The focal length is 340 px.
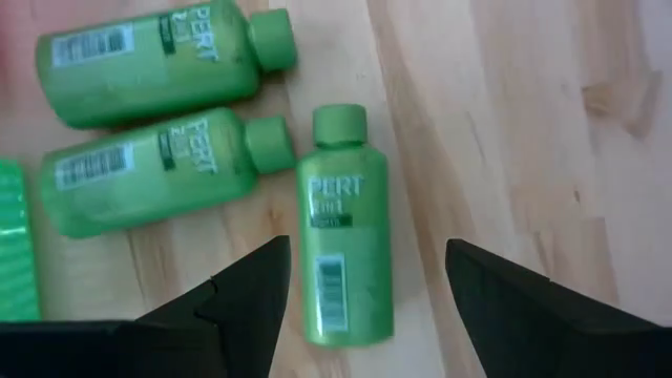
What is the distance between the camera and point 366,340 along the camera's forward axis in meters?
0.113

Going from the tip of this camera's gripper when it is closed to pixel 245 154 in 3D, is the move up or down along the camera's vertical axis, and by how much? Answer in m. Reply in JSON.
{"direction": "up", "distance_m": 0.032}

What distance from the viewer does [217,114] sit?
119 mm

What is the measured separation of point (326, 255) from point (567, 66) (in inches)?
5.19

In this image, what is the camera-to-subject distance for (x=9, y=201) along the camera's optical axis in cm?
13.5

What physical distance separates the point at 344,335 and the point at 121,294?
3.73 inches

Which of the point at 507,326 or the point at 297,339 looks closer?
the point at 507,326

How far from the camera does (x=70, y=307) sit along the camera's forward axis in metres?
0.137

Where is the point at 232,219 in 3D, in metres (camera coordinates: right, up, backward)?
(-0.044, -0.011, -0.140)

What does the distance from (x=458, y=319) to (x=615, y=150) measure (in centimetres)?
10.1

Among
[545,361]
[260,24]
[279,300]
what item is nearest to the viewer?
[545,361]

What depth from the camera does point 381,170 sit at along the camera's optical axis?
11.9cm

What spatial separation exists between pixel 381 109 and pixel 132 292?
0.127m

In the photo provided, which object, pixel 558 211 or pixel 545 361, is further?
pixel 558 211

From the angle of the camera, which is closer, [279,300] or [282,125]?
[279,300]

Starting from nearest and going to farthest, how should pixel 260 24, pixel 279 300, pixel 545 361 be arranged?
pixel 545 361 → pixel 279 300 → pixel 260 24

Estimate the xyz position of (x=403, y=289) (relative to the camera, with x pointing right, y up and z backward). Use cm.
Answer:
(2.7, -4.1, -14.4)

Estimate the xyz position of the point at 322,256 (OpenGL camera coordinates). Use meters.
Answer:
(-0.005, -0.021, -0.114)

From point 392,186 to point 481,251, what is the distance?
56 mm

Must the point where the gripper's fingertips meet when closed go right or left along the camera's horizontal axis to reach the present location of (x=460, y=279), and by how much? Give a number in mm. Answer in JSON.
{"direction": "right", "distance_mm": 25}

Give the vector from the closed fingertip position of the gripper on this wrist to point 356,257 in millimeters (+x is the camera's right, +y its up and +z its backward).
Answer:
(-4, -3, -4)

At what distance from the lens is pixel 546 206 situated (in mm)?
147

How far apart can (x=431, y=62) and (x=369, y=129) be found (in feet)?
0.128

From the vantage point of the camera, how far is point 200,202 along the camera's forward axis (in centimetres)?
12.1

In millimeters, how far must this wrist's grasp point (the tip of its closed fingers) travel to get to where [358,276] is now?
10

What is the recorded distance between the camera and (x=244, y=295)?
0.068 m

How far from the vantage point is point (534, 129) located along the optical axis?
0.478ft
